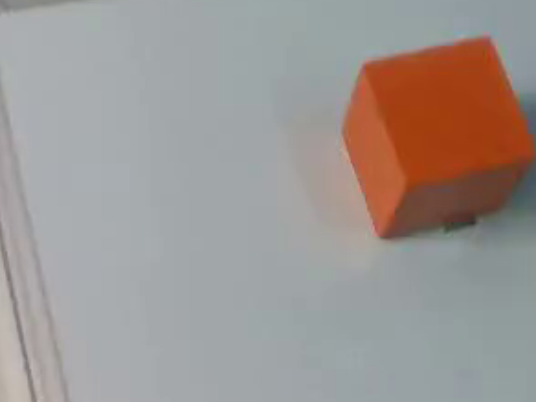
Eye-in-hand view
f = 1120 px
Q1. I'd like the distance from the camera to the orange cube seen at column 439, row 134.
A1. 15.3 inches.

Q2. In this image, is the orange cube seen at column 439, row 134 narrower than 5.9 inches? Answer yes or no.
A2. Yes.

